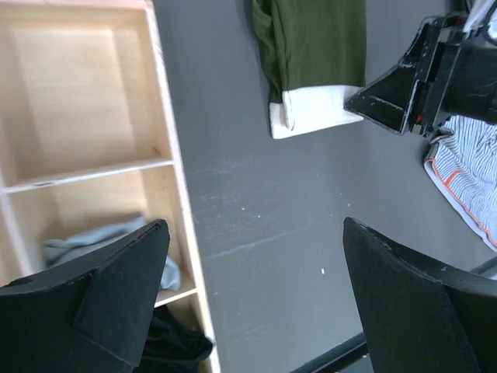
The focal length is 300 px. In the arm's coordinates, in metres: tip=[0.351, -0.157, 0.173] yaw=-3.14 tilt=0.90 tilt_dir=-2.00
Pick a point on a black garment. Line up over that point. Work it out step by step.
Black garment: pixel (175, 349)
Spot straight below the gripper: (180, 196)
Offset right in the image: about -0.018 m
Offset up in the image: about -0.124 m
Image right, in the arm's axes = (cos(yaw), sin(yaw)) = (cos(-3.14), sin(-3.14)) = (-1.000, -0.002)
Image up, in the arm's axes = (-sin(yaw), cos(yaw)) = (0.002, -1.000)
Move = offset right * image right + offset up * image up = -0.018 * (-1.000, -0.002) + (-0.124) * (0.002, -1.000) = (0.018, 0.124) m
Goal = tip + move = (0.351, -0.157) + (0.018, 0.124) = (0.369, -0.033) m
Distance to move = sqrt(0.018^2 + 0.124^2) = 0.125 m
Lined up before the move (within 0.02 m)? 0.125 >= 0.02, so no
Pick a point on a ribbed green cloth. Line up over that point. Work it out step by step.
Ribbed green cloth: pixel (311, 39)
Spot straight below the gripper: (180, 196)
Offset right in the image: about 0.129 m
Offset up in the image: about 0.155 m
Image right, in the arm's axes = (cos(yaw), sin(yaw)) = (cos(-3.14), sin(-3.14)) = (-1.000, -0.002)
Image up, in the arm's axes = (-sin(yaw), cos(yaw)) = (0.002, -1.000)
Move = offset right * image right + offset up * image up = 0.129 * (-1.000, -0.002) + 0.155 * (0.002, -1.000) = (-0.129, -0.155) m
Goal = tip + move = (0.351, -0.157) + (-0.129, -0.155) = (0.222, -0.312) m
Distance to move = sqrt((-0.129)^2 + (-0.155)^2) = 0.202 m
Lined up before the move (within 0.02 m)? 0.202 >= 0.02, so no
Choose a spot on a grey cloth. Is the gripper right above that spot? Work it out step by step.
Grey cloth: pixel (60, 252)
Spot straight below the gripper: (180, 196)
Offset right in the image: about -0.097 m
Offset up in the image: about -0.035 m
Image right, in the arm's axes = (cos(yaw), sin(yaw)) = (cos(-3.14), sin(-3.14)) = (-1.000, -0.002)
Image up, in the arm's axes = (-sin(yaw), cos(yaw)) = (0.002, -1.000)
Move = offset right * image right + offset up * image up = -0.097 * (-1.000, -0.002) + (-0.035) * (0.002, -1.000) = (0.097, 0.035) m
Goal = tip + move = (0.351, -0.157) + (0.097, 0.035) = (0.448, -0.122) m
Distance to move = sqrt(0.097^2 + 0.035^2) = 0.103 m
Lined up (within 0.02 m)? 0.103 >= 0.02, so no
